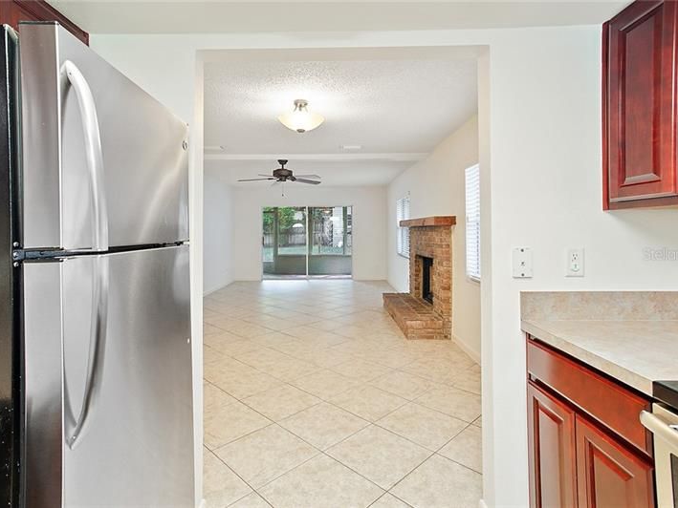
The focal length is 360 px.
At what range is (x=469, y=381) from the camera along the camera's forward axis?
3.17m

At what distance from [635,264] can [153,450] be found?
203 centimetres

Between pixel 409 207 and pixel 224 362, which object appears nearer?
pixel 224 362

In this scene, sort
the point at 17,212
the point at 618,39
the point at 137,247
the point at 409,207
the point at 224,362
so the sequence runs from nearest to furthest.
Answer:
the point at 17,212 < the point at 137,247 < the point at 618,39 < the point at 224,362 < the point at 409,207

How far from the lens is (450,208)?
4.35 metres

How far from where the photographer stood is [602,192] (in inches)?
62.9

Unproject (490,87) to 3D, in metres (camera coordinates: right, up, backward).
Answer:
(0.65, 0.72, -1.59)

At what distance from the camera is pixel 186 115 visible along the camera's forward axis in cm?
157

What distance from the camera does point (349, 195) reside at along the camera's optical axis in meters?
9.62

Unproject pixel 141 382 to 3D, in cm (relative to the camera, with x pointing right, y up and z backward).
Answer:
(-61, -39, -108)

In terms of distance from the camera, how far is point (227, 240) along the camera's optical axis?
893 centimetres

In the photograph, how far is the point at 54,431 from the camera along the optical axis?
796 mm

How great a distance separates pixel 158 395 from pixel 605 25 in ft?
7.46

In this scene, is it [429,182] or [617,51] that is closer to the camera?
[617,51]

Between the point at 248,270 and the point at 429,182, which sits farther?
the point at 248,270

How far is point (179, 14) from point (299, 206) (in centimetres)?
821

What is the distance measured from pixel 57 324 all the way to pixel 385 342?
3.84 m

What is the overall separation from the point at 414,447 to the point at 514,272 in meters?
1.28

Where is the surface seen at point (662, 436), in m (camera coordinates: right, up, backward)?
(0.80, -0.45, -0.92)

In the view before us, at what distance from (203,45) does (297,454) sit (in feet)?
7.21

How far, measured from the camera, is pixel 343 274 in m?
10.4

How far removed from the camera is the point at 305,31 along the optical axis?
1583mm

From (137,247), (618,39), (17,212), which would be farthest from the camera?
(618,39)
